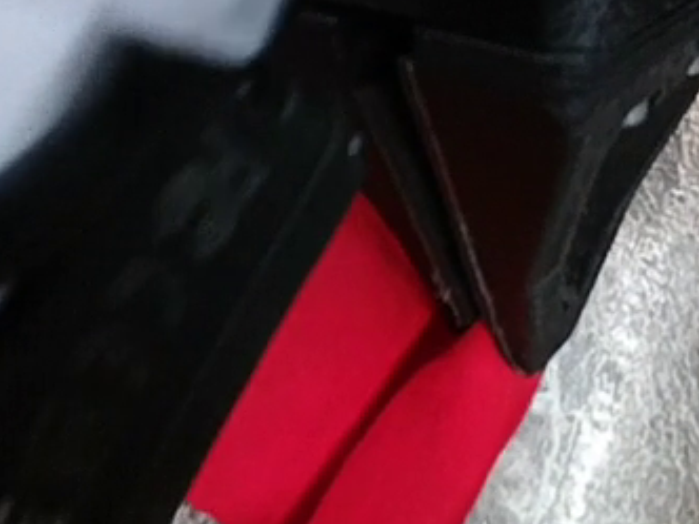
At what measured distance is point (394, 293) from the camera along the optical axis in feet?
0.445

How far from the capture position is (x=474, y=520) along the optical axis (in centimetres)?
13.3

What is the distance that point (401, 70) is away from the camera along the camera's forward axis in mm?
78

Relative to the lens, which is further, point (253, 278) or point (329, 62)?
point (329, 62)

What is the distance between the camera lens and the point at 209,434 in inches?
2.08

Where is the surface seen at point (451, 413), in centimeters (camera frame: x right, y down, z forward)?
(1.7, 2.6, 12.2)

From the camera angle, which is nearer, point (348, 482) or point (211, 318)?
point (211, 318)

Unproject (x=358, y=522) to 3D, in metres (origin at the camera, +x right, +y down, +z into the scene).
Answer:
(0.001, 0.044, 0.118)

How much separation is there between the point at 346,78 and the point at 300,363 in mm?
64

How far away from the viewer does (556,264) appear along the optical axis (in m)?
0.099

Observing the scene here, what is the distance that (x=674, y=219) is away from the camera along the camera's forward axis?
0.156 meters

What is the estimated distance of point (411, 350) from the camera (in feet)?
0.443

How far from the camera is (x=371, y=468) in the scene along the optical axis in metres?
0.124

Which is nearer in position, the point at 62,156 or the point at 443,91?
the point at 62,156

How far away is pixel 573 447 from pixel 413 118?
3.27 inches

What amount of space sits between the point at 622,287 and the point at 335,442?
71 mm

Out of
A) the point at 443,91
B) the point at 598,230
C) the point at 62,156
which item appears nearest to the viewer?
the point at 62,156

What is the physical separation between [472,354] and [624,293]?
1.81 inches

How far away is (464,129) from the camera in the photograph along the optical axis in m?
0.077

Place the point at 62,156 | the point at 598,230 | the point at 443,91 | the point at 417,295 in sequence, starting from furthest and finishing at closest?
the point at 417,295 → the point at 598,230 → the point at 443,91 → the point at 62,156

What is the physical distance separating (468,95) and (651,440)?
10.1cm

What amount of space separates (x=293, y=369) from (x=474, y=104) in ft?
0.239

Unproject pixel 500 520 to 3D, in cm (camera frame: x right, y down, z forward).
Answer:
(2.9, 5.1, 13.4)
